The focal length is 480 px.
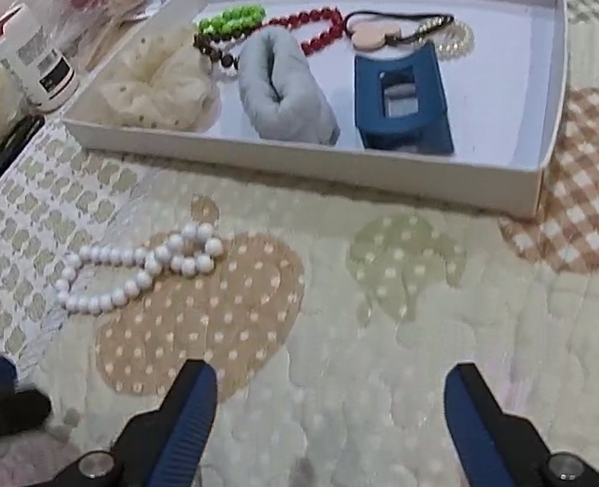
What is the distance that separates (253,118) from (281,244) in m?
0.07

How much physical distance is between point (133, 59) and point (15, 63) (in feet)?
0.50

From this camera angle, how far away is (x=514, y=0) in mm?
301

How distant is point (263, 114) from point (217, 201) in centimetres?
5.9

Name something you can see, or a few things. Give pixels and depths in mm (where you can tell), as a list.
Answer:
- white tray (555,87)
- quilted tablecloth (503,338): 182 mm

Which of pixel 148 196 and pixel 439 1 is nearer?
pixel 148 196

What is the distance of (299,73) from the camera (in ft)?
0.82

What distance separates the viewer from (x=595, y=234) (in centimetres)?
19.2

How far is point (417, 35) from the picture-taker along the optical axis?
293mm

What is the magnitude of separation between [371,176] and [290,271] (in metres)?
0.06

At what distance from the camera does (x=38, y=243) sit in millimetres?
311

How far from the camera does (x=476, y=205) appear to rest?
214mm

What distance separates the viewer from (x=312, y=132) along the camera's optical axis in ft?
0.82

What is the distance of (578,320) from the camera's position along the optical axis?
0.17 metres

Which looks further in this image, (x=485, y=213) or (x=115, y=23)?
(x=115, y=23)

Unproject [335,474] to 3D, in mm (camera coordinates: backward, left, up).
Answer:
(-173, -13, -90)

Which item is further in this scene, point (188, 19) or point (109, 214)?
point (188, 19)

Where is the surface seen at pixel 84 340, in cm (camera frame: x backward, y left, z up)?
(-24.7, 12.2, -5.4)
